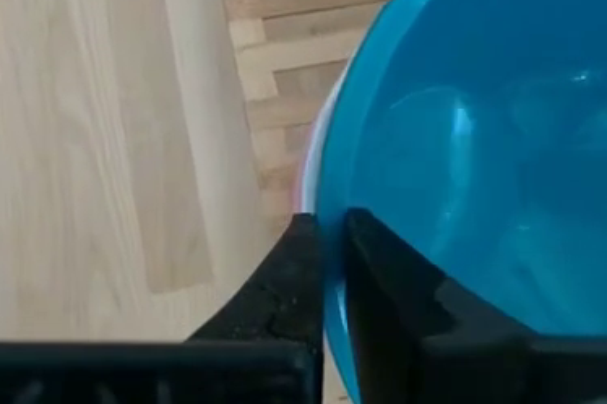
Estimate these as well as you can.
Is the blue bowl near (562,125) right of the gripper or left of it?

Right, as far as I can tell.

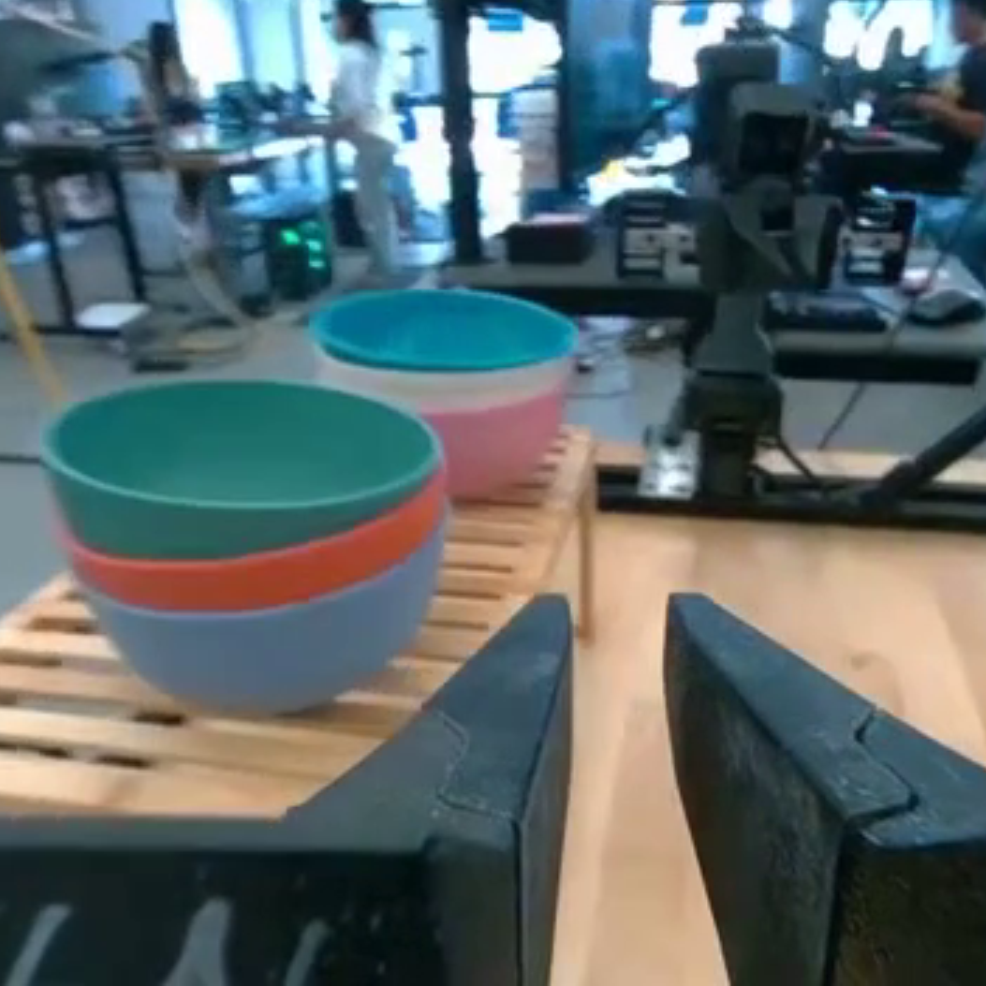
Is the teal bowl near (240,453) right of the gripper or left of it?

Left, as far as I can tell.

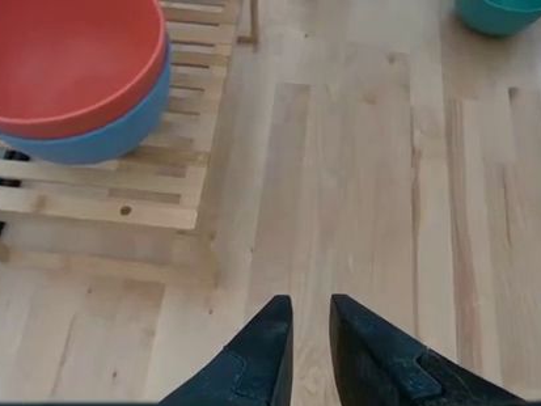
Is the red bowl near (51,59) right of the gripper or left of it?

Left, as far as I can tell.

